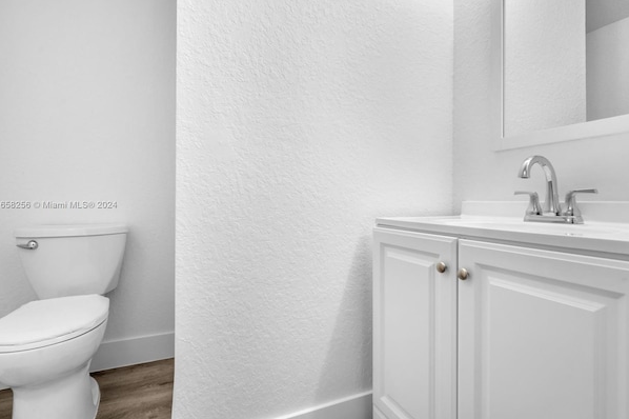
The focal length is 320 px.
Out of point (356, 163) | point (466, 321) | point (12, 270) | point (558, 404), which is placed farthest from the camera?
point (12, 270)

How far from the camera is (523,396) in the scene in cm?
66

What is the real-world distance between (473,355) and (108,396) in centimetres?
152

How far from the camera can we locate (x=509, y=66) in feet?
3.88

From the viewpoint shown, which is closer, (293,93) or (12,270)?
(293,93)

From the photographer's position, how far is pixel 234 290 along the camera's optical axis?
1023mm

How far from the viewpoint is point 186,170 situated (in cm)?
96

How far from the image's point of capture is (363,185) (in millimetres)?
1201

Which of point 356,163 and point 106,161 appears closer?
point 356,163

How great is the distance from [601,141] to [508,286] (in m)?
0.61

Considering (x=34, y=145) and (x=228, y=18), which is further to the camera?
(x=34, y=145)

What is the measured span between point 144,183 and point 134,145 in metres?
0.20

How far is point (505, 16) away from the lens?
3.93 feet

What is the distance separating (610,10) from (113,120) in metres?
2.06

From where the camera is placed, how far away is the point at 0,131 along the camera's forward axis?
4.76 ft

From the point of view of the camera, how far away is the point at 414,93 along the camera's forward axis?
1.31m

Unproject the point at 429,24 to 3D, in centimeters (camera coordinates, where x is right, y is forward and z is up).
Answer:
(50, 135, 80)

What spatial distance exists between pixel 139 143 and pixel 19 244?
680 mm

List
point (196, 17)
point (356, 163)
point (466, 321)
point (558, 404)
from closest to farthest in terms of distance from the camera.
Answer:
point (558, 404) < point (466, 321) < point (196, 17) < point (356, 163)

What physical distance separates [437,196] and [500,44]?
63 centimetres

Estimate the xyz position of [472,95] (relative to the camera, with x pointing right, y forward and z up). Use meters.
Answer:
(0.67, 1.31, 0.48)

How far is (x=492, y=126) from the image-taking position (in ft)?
4.01

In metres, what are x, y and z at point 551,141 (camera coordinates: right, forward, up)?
(0.79, 1.03, 0.23)
